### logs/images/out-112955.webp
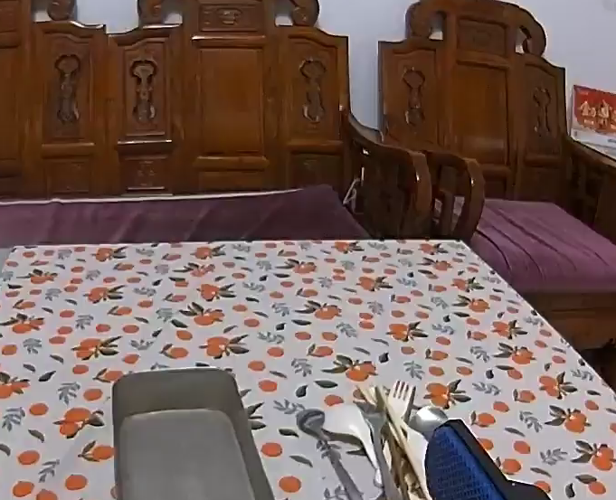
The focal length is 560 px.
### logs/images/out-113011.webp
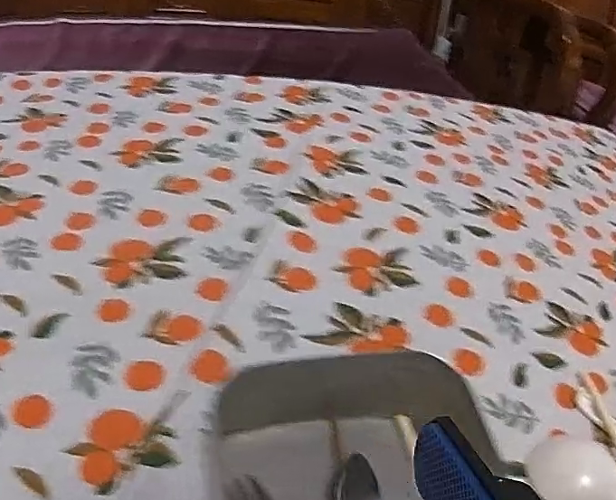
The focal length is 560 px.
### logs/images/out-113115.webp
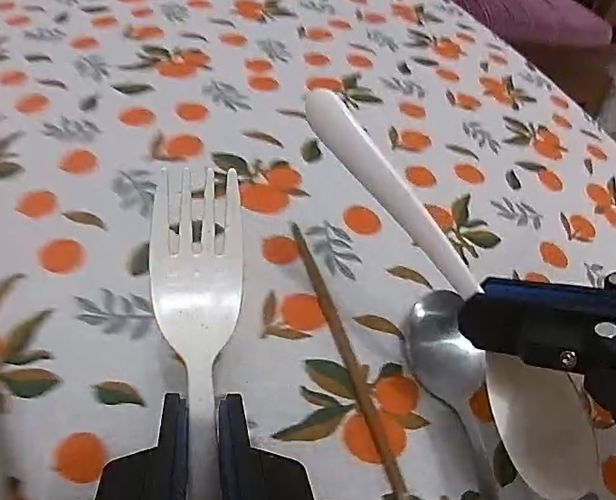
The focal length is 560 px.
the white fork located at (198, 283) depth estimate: 0.5 feet
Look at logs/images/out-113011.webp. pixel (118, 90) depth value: 1.8 feet
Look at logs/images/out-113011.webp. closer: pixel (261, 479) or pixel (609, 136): pixel (261, 479)
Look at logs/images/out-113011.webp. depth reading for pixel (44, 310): 1.0 feet
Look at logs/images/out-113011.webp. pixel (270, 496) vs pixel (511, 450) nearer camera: pixel (270, 496)
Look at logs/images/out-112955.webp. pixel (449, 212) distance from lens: 4.2 feet
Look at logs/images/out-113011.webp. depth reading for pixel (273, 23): 3.8 feet
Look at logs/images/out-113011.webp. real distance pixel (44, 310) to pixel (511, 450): 0.9 feet
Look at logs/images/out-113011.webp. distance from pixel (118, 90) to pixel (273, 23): 2.3 feet
